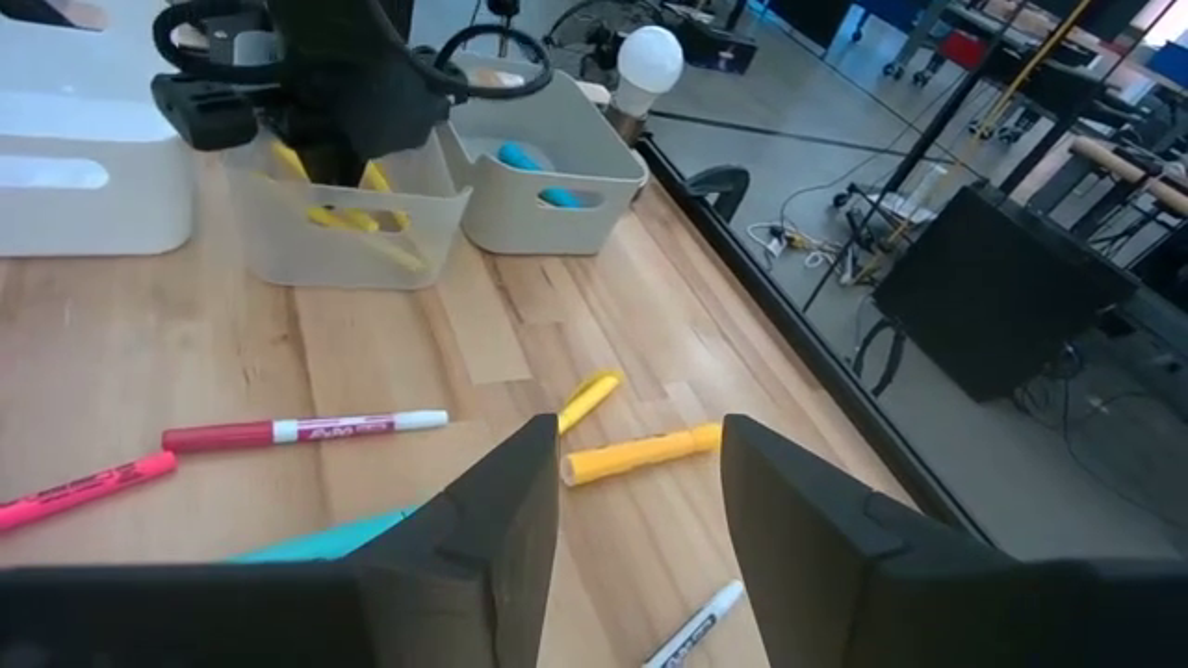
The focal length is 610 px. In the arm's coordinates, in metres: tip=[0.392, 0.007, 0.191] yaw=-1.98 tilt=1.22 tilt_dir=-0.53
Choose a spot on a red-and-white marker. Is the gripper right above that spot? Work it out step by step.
Red-and-white marker: at (270, 433)
Where the gripper would land: below the picture
Error right in the picture ≈ -0.115 m
Error up in the picture ≈ 0.121 m
Picture right, in the arm's axes = (cos(yaw), sin(yaw)) = (cos(-1.98), sin(-1.98)) = (-0.398, -0.917)
Picture up, in the arm's axes = (-sin(yaw), cos(yaw)) = (0.917, -0.398)
Move = error right * picture right + error up * picture up = -0.115 * (-0.398, -0.917) + 0.121 * (0.917, -0.398) = (0.157, 0.057) m
Goal = tip + move = (0.392, 0.007) + (0.157, 0.057) = (0.549, 0.064) m
Length of the move = sqrt(0.157^2 + 0.057^2) = 0.167 m
Lined up (within 0.02 m)? 0.167 >= 0.02, so no
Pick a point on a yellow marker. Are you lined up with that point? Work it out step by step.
Yellow marker: at (587, 464)
Where the gripper would land: below the picture
Error right in the picture ≈ 0.050 m
Error up in the picture ≈ 0.141 m
Picture right, in the arm's axes = (cos(yaw), sin(yaw)) = (cos(-1.98), sin(-1.98)) = (-0.398, -0.917)
Picture up, in the arm's axes = (-sin(yaw), cos(yaw)) = (0.917, -0.398)
Move = error right * picture right + error up * picture up = 0.050 * (-0.398, -0.917) + 0.141 * (0.917, -0.398) = (0.109, -0.102) m
Goal = tip + move = (0.392, 0.007) + (0.109, -0.102) = (0.501, -0.095) m
Length of the move = sqrt(0.109^2 + (-0.102)^2) = 0.149 m
Lined up (within 0.02 m)? 0.149 >= 0.02, so no
